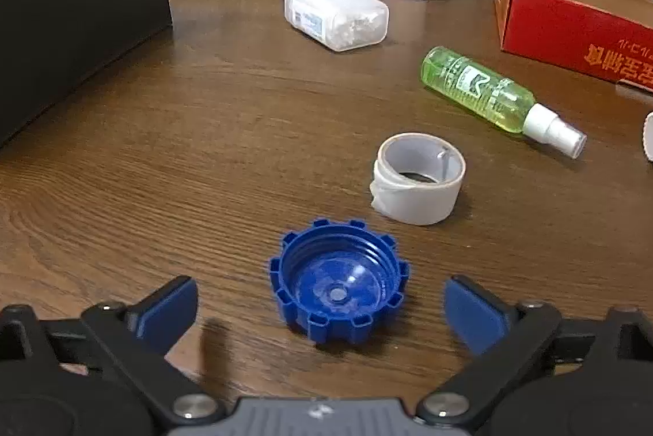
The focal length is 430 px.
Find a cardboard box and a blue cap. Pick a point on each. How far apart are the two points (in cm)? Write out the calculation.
Cardboard box: at (599, 29), depth: about 33.3 cm
Blue cap: at (340, 278), depth: about 17.7 cm
Difference in the image plane: about 31.5 cm
Depth difference = 33.3 - 17.7 = 15.6 cm
Straight-line distance = sqrt(difference in the image plane^2 + depth difference^2) = sqrt(31.5^2 + 15.6^2) = 35.2 cm
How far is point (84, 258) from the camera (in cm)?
18.8
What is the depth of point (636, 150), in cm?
27.3
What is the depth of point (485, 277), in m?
0.188
